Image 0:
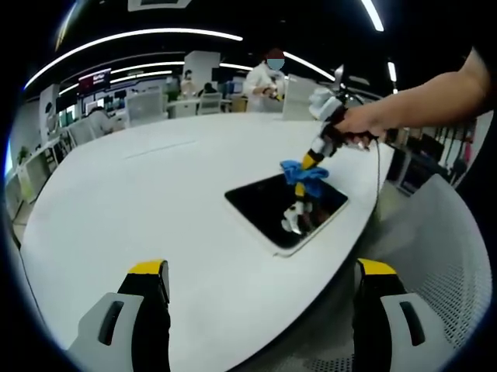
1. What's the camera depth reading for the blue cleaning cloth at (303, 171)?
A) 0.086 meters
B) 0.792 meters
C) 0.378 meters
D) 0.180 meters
C
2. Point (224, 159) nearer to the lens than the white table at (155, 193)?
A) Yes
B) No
B
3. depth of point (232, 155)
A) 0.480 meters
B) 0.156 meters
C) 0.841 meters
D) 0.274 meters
A
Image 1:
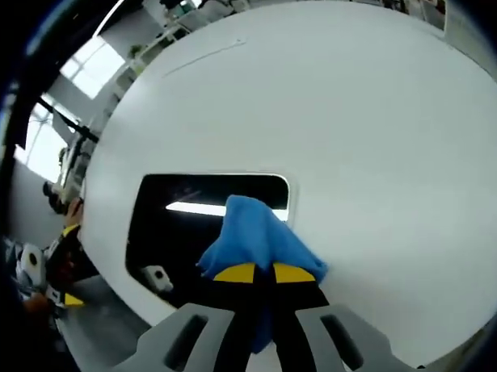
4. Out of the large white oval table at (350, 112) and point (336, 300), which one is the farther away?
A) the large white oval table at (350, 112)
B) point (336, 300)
A
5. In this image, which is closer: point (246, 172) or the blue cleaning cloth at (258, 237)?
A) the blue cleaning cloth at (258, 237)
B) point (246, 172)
A
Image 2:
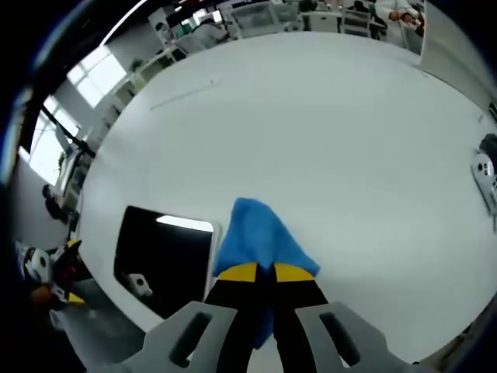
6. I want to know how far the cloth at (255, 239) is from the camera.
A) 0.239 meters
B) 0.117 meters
B
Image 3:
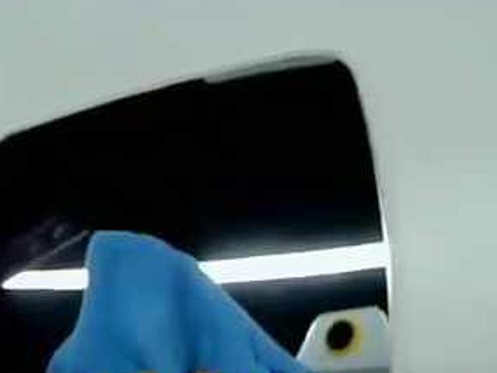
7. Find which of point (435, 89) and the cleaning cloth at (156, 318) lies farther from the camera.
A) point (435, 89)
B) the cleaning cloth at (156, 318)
A
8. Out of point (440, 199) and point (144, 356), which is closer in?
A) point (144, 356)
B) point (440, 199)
A
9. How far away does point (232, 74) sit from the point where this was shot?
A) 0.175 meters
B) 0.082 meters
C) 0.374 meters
A
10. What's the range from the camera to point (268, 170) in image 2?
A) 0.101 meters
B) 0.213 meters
B
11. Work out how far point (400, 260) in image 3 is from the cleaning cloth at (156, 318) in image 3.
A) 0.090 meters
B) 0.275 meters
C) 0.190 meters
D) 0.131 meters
A
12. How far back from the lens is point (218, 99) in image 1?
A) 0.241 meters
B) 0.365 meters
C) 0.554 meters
A
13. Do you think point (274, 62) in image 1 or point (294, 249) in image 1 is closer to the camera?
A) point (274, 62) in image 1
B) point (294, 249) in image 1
B
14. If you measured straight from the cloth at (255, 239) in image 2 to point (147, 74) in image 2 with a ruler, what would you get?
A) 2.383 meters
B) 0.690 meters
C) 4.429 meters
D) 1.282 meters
C
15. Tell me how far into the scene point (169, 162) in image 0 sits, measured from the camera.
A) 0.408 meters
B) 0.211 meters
A
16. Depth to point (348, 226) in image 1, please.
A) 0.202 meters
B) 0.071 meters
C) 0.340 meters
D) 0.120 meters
D
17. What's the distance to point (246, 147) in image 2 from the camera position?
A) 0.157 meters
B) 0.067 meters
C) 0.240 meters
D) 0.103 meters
C
